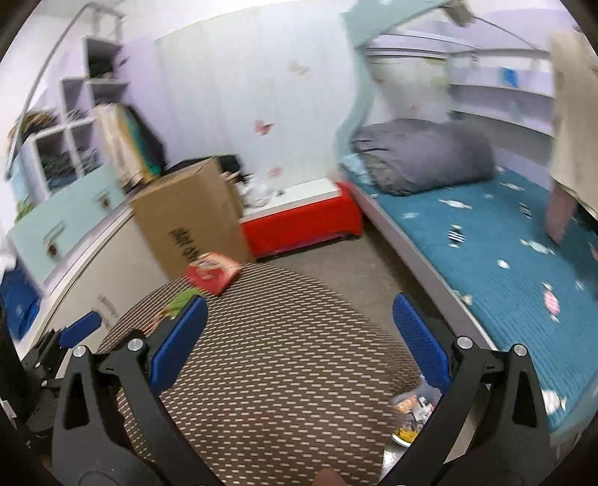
1. In this image, which is closer: the point at 339,274 or the point at 264,301?
the point at 264,301
2. In this image, which is closer: the point at 224,202 or the point at 442,245?
the point at 442,245
3. In this image, which is closer: the point at 412,180 or the point at 243,403?
the point at 243,403
